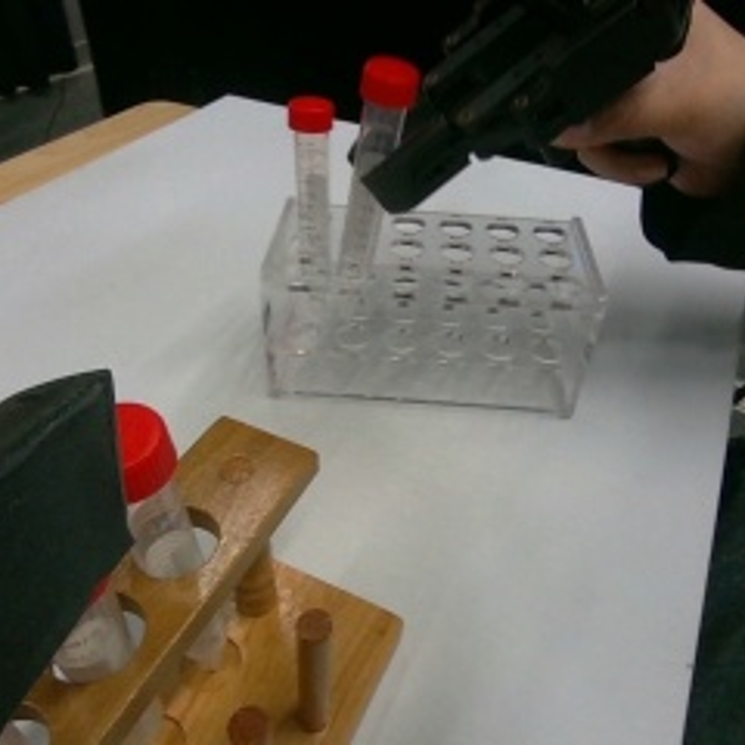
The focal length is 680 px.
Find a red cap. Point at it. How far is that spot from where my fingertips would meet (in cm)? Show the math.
Where the fingertips would meet: pixel (442, 418), depth ≈ 11.4 cm
Red cap: pixel (150, 457), depth ≈ 14.0 cm
Ahead = object depth - fingertip depth = 14.0 - 11.4 = 2.6 cm
Right of the fingertips ≈ -5.8 cm
Down from the fingertips ≈ 1.0 cm
Distance = sqrt(ahead^2 + right^2 + down^2) = sqrt(2.6^2 + (-5.8)^2 + 1.0^2) = 6.4 cm
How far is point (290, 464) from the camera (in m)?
0.199
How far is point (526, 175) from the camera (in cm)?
55.7
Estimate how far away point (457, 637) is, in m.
0.249
